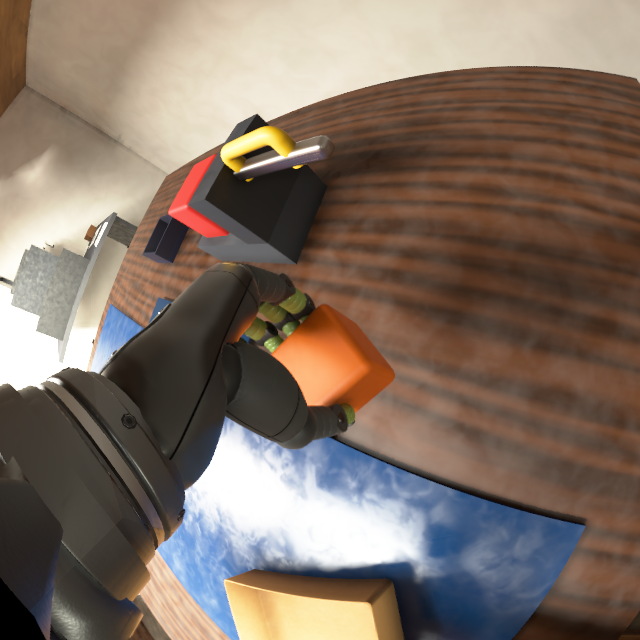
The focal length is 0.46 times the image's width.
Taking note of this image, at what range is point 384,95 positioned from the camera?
500 millimetres

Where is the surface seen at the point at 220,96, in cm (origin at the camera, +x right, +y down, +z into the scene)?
(-100.0, -224.6, 221.5)

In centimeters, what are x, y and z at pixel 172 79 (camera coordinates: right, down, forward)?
(-150.5, -245.3, 199.1)

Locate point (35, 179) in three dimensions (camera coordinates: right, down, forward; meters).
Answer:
(-4.079, -2.015, 2.396)

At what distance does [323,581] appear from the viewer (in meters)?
0.248

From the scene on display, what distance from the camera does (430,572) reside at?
20.8cm

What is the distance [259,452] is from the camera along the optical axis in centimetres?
37.9

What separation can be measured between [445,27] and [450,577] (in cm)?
233.4

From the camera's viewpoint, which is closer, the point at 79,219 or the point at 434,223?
the point at 434,223

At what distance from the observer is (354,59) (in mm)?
1538

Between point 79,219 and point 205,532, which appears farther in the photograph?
point 79,219

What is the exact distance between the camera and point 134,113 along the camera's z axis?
2568mm

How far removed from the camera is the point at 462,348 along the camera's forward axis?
285mm

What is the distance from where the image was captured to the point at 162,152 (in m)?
3.458

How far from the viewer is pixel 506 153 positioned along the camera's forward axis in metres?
0.311

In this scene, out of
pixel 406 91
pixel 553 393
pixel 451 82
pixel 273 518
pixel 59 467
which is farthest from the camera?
pixel 406 91

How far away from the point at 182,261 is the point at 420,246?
0.643m

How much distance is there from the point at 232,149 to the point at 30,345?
4.915m

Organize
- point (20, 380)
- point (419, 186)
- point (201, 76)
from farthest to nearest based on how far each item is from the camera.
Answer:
point (20, 380)
point (201, 76)
point (419, 186)

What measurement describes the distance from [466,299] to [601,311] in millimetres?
160

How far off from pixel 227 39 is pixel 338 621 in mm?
3036

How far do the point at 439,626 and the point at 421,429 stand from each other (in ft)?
0.803

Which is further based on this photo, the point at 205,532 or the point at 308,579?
the point at 205,532
